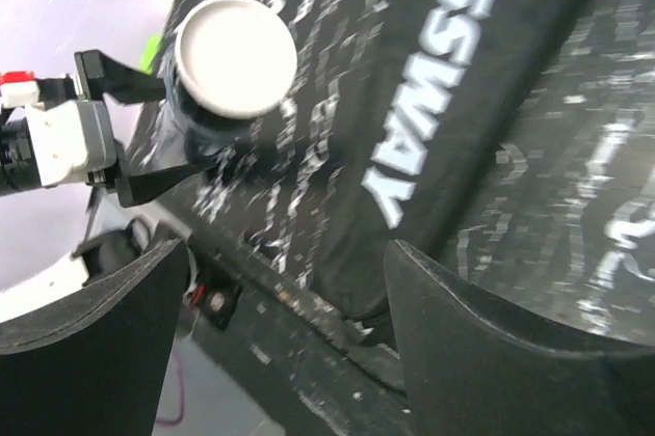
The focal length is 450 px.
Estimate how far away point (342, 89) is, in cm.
47.8
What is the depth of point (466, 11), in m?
0.394
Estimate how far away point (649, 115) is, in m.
0.305
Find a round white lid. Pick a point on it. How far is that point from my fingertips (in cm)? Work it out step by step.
Where the fingertips would meet: pixel (284, 251), depth ~ 14.9 cm
Round white lid: pixel (235, 46), depth ~ 24.7 cm
Forward = object depth - fingertip depth = 24.7 - 14.9 = 9.8 cm
Right of the fingertips ~ -2.8 cm
Down from the fingertips ~ -10.0 cm
Total distance = sqrt(forward**2 + right**2 + down**2) = sqrt(9.8**2 + (-2.8)**2 + (-10.0)**2) = 14.3 cm
